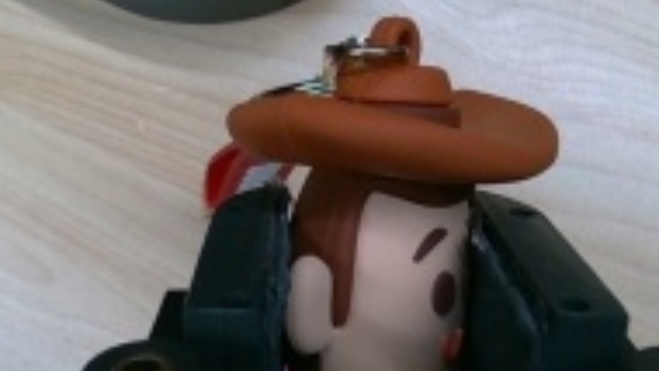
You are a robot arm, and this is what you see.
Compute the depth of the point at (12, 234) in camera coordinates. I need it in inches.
10.1in.
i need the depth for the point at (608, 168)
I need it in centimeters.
26.7cm.
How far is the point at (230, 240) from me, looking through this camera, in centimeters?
9.0cm.
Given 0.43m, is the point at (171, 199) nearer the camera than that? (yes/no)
Yes.
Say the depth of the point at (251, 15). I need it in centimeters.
26.2cm.
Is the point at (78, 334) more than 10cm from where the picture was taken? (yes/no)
Yes.
